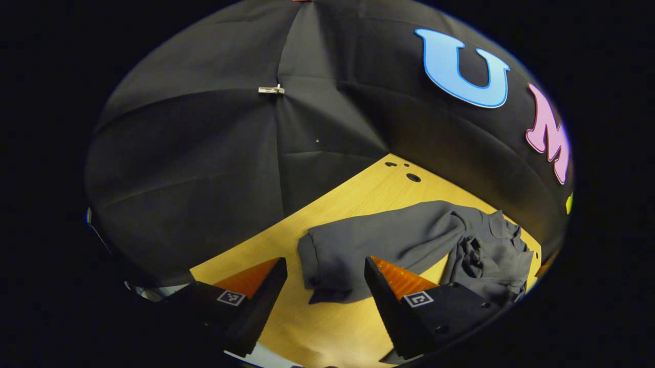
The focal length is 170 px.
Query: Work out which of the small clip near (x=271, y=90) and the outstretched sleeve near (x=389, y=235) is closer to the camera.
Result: outstretched sleeve
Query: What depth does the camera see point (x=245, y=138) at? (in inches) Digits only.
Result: 18.7
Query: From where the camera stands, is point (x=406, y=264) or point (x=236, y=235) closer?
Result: point (x=406, y=264)
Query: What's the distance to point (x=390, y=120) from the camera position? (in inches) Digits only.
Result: 21.1
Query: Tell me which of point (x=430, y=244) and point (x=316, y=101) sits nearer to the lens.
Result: point (x=430, y=244)
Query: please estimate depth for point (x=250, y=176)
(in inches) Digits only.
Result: 21.4
